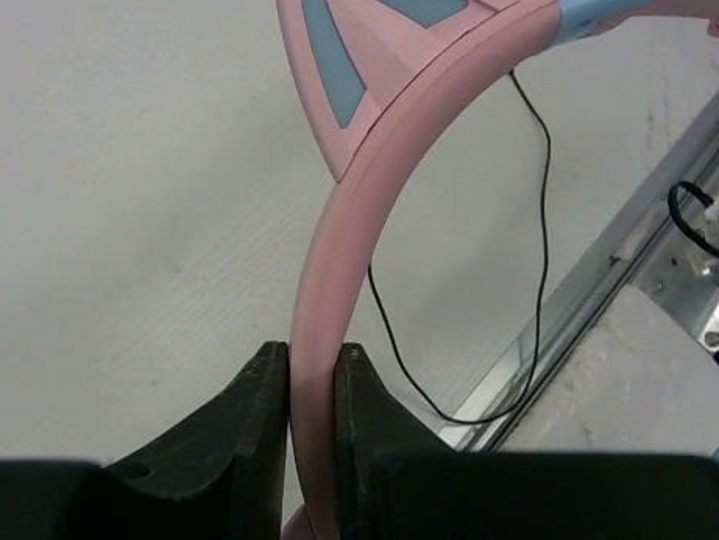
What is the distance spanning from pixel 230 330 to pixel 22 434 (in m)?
0.142

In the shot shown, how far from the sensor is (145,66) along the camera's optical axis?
1.468ft

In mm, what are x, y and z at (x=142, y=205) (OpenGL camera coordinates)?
(-151, 45, -419)

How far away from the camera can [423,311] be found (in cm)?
44.7

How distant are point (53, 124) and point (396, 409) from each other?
408mm

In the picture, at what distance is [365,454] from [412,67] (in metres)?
0.084

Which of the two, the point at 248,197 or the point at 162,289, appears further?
the point at 248,197

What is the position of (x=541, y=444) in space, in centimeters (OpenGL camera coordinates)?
(13.0, -12.4, -43.5)

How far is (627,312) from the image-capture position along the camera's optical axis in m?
0.482

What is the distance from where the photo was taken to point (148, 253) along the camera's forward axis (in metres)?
0.410

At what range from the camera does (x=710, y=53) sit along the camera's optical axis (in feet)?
1.942

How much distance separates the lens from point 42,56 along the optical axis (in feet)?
1.409

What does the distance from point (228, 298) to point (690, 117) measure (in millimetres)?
445

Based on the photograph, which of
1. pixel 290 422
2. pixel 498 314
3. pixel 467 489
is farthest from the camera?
pixel 498 314

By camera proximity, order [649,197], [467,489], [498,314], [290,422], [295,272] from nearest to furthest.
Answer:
[467,489] → [290,422] → [295,272] → [498,314] → [649,197]

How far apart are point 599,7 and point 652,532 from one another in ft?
0.419

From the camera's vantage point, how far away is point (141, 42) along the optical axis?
1.482 feet

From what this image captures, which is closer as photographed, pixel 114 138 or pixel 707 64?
pixel 114 138

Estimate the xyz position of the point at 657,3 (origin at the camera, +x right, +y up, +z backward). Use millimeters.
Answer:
(65, 58, -136)

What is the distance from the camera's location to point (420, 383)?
432 millimetres

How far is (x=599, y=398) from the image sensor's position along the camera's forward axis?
45.5cm

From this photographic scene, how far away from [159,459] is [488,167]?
1.479ft
